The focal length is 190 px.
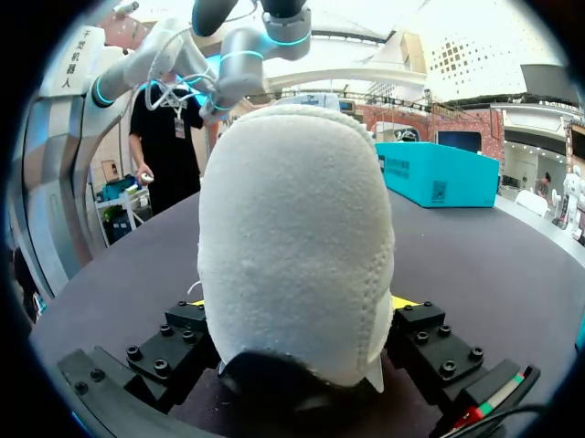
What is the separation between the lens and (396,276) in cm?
16.9

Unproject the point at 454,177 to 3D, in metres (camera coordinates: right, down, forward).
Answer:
(0.333, -0.105, 0.329)

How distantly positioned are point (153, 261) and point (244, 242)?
0.809ft

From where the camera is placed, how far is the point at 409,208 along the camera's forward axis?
35.9cm

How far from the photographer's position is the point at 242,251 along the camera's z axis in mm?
45

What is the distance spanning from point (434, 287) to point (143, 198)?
2.247 metres

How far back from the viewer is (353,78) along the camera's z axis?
5.114 m

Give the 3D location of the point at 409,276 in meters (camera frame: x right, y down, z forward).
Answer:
(0.102, 0.052, 0.165)

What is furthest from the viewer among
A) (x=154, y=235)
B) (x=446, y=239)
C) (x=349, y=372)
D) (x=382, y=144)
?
(x=382, y=144)

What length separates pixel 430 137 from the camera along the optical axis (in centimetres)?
509.4

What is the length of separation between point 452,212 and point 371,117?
22.307 feet

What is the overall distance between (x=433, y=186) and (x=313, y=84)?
7.371 metres

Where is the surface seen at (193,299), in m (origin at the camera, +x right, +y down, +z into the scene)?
(-0.101, 0.068, 0.142)

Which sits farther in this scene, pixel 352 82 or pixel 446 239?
pixel 352 82

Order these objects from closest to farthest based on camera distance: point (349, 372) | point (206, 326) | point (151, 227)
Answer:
point (349, 372)
point (206, 326)
point (151, 227)

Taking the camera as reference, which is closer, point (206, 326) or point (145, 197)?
point (206, 326)

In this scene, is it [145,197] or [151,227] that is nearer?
[151,227]

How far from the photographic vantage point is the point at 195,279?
170mm

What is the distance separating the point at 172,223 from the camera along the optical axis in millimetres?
329

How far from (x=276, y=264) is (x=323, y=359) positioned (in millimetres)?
29

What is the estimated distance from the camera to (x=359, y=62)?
459.3 cm

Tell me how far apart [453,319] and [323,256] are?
14.4 cm

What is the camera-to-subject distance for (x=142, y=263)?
189 millimetres
